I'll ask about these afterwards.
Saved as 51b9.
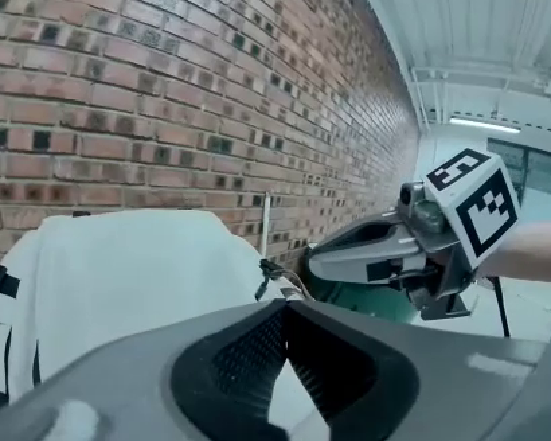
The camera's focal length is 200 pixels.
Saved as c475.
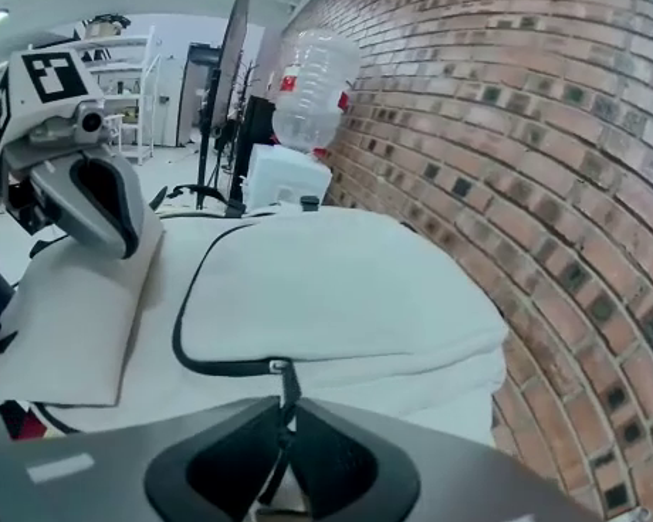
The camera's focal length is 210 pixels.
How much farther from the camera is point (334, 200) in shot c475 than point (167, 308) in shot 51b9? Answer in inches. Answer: 31.6 in
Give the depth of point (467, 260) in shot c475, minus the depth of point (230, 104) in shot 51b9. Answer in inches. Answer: -5.1 in
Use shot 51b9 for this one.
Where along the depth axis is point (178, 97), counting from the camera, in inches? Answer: 18.3 in
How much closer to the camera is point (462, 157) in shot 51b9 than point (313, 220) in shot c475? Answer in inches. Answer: 6.7 in
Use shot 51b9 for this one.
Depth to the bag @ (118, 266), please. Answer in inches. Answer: 7.8 in
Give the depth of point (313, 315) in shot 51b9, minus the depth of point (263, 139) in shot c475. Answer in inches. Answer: -42.2 in
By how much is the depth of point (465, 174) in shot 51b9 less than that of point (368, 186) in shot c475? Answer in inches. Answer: 26.2 in
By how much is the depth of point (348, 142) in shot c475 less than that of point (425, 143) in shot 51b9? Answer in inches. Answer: 95.6 in
